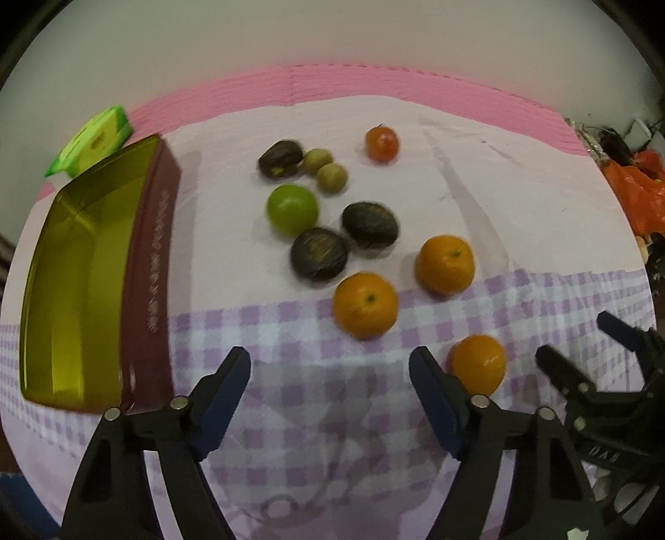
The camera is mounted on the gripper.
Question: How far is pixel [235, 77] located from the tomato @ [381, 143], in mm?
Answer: That's roughly 308 mm.

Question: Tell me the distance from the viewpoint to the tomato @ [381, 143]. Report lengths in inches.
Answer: Approximately 7.8 in.

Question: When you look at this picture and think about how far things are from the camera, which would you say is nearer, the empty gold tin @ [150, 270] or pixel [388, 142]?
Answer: It looks like the empty gold tin @ [150, 270] is nearer.

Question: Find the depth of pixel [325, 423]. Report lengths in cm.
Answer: Pixel [325, 423] sits about 13.5 cm away.

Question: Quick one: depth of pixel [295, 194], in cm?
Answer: Approximately 15.7 cm.

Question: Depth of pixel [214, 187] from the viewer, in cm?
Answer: It's about 20.2 cm away.

